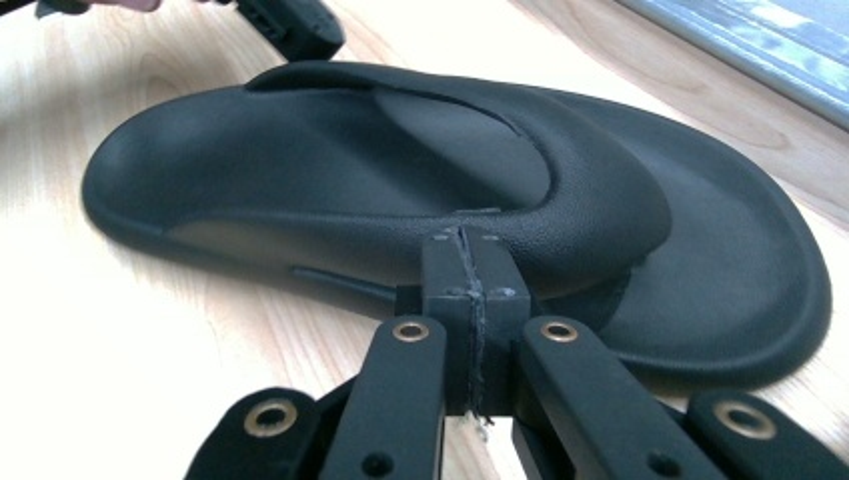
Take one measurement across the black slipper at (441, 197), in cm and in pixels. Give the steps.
Physical span ≈ 29.1 cm
Edges: (118, 128), (827, 281)
Span in the image = √((827 − 118)² + (281 − 128)²) = 725 px
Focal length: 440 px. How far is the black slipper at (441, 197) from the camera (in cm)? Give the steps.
Distance from the camera = focal length × physical span ÷ span in the image = 440 × 29.1 ÷ 725 = 17.7 cm
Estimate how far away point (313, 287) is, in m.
0.16
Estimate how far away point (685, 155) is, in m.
0.17
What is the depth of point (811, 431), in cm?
12.5
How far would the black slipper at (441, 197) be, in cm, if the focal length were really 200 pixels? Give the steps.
Distance from the camera = focal length × physical span ÷ span in the image = 200 × 29.1 ÷ 725 = 8.0 cm
